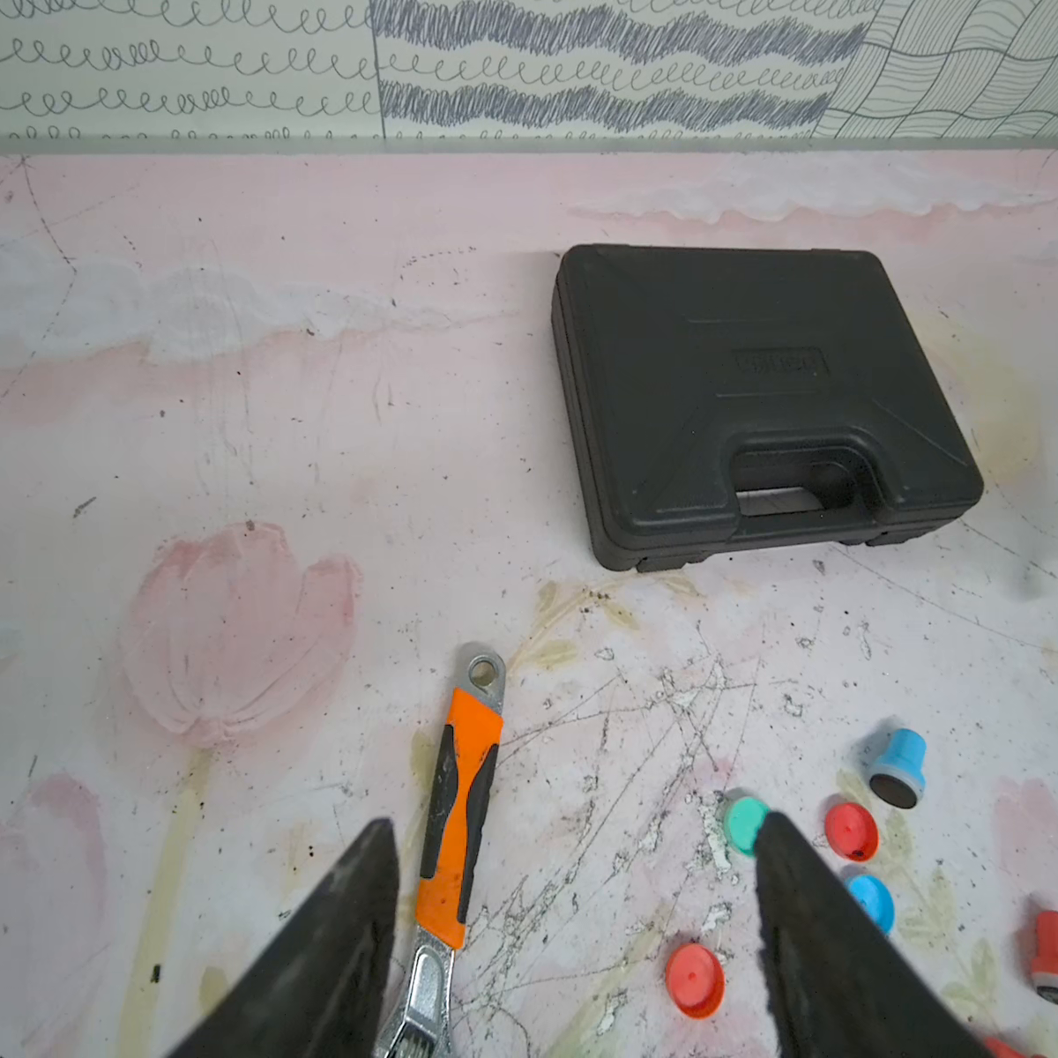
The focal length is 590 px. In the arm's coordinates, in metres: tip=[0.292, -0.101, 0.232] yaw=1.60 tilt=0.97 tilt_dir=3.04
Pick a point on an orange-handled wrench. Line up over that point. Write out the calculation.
Orange-handled wrench: at (458, 824)
Going straight down, the gripper lands at: (500, 853)
Error right in the picture ≈ -0.022 m
Error up in the picture ≈ 0.012 m
Picture right, in the arm's axes = (cos(yaw), sin(yaw)) = (cos(1.60), sin(1.60)) = (-0.029, 1.000)
Picture up, in the arm's axes = (-sin(yaw), cos(yaw)) = (-1.000, -0.029)
Move = error right * picture right + error up * picture up = -0.022 * (-0.029, 1.000) + 0.012 * (-1.000, -0.029) = (-0.011, -0.022) m
New position = tip + move = (0.292, -0.101) + (-0.011, -0.022) = (0.281, -0.123) m
Distance to move = sqrt((-0.011)^2 + (-0.022)^2) = 0.025 m
Lined up before the move (within 0.02 m)? 0.025 >= 0.02, so no
